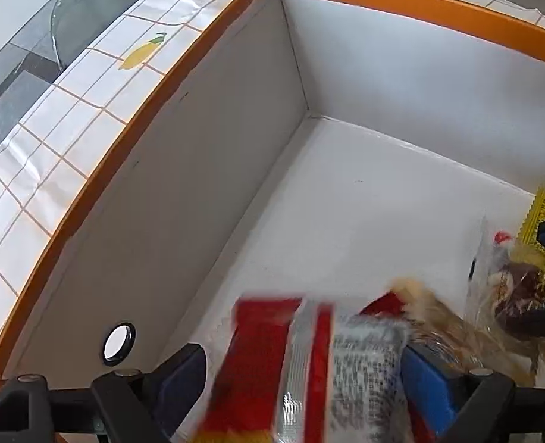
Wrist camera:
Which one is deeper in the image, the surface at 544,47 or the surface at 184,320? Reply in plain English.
The surface at 184,320 is more distant.

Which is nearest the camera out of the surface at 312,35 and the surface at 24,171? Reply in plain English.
The surface at 312,35, I think.

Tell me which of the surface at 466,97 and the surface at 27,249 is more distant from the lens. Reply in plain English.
It would be the surface at 27,249.

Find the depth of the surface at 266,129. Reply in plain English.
Its depth is about 9.3 inches.

